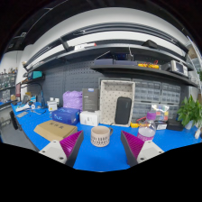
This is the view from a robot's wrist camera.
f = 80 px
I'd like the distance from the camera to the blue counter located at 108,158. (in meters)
0.278 meters
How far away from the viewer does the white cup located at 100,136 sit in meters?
0.335 meters
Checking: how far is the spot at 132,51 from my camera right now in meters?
0.587 meters
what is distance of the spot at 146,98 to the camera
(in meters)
0.587 meters
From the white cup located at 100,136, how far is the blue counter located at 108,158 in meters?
0.112 meters
